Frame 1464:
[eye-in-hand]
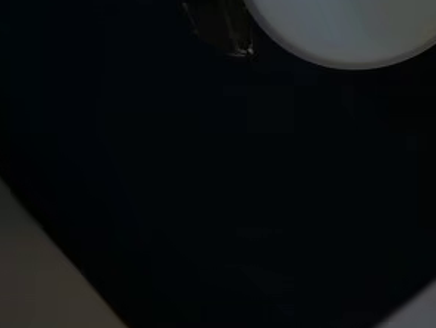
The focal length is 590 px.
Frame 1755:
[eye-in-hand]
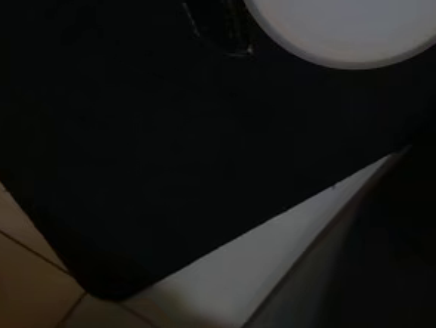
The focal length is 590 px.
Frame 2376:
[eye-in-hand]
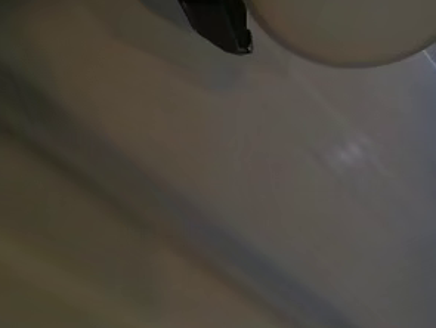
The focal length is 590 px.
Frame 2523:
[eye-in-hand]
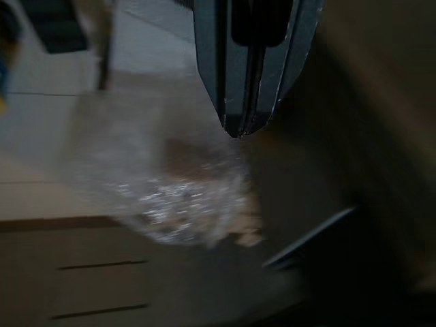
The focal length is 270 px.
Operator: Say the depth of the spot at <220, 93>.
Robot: 8.1 centimetres
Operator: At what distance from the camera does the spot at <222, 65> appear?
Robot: 7.3 centimetres
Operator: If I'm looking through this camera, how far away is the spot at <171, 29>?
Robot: 48.7 centimetres
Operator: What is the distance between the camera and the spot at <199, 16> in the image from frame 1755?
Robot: 8.4 centimetres
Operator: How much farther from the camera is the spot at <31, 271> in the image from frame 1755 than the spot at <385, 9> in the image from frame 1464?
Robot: 74.6 centimetres
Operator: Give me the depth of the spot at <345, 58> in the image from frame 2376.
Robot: 8.5 centimetres
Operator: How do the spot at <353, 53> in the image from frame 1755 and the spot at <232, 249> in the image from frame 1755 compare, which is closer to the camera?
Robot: The spot at <353, 53> in the image from frame 1755
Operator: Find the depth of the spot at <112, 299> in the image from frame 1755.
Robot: 83.4 centimetres
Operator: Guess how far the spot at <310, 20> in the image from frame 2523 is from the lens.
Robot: 6.4 centimetres
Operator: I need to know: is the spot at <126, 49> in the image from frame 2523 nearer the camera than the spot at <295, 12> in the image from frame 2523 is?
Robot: No
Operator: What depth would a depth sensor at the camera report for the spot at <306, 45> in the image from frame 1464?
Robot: 8.0 centimetres
